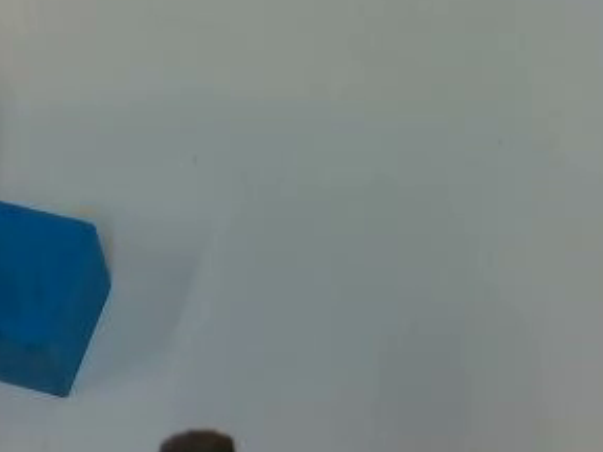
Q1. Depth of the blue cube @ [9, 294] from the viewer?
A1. Roughly 436 mm.

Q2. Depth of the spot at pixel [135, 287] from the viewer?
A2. Roughly 492 mm.

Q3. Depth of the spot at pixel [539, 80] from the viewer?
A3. Roughly 541 mm.

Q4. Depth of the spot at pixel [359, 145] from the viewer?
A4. Roughly 525 mm.

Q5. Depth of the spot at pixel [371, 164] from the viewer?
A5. Roughly 520 mm.

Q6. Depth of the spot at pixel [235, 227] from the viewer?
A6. Roughly 505 mm.

